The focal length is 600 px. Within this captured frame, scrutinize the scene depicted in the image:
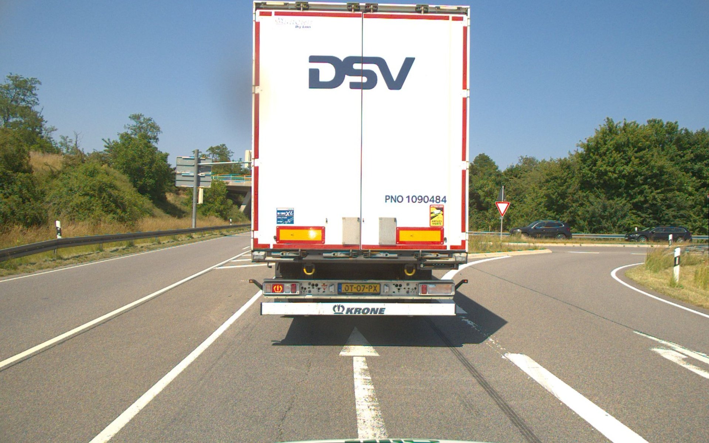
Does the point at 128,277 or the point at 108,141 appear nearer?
the point at 128,277

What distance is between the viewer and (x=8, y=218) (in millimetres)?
25560

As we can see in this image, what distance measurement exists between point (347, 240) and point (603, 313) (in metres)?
5.43

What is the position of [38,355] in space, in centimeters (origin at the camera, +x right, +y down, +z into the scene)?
(-353, 144, 655)

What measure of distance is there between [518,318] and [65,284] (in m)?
10.1

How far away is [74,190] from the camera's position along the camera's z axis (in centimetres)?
3468

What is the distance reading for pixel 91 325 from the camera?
848cm

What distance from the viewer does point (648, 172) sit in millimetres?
51291

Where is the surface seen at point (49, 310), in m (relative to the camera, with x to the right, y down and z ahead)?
(-5.17, 1.46, 9.90)

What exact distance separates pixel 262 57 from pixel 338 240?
2.27 m

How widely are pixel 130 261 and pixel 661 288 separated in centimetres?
1660

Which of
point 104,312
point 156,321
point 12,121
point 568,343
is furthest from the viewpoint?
point 12,121

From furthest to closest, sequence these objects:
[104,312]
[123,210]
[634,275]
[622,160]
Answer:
1. [622,160]
2. [123,210]
3. [634,275]
4. [104,312]

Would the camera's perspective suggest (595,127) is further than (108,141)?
No

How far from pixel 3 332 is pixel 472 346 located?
615 cm

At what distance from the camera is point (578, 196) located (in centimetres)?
5418

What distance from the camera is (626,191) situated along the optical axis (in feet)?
172

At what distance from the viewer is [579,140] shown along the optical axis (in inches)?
2108

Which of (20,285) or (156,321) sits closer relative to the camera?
(156,321)

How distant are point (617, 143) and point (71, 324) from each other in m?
50.6

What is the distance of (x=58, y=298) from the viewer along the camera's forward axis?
1122 centimetres

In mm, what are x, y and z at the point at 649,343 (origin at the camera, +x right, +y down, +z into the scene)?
(3730, 1545, 7690)

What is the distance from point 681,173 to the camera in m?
51.1
